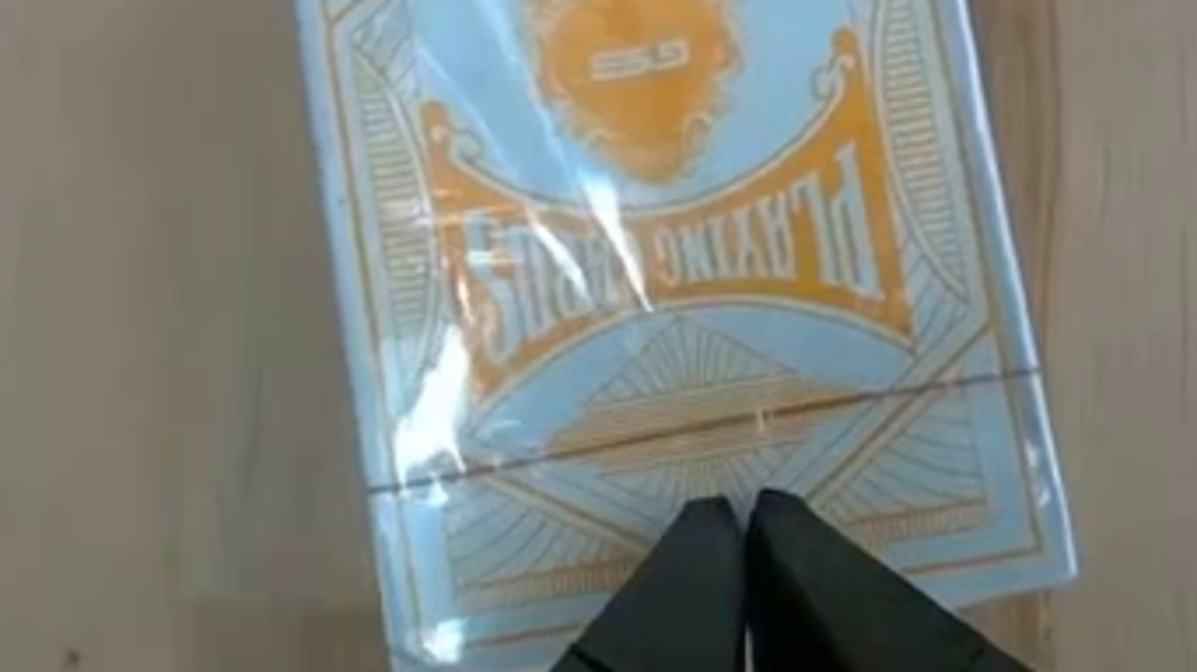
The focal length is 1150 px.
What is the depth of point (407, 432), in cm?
9.9
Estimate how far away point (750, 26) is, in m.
0.10
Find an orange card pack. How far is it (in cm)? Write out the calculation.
Pixel: (663, 211)
Edges: (329, 250), (989, 140)
Span in the image = sqrt((989 - 329)^2 + (250 - 140)^2) = 669 px
Physical span: about 5.9 cm
Depth = focal length * physical span / span in the image = 1150 * 5.9 / 669 = 10.1 cm
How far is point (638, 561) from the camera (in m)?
0.10
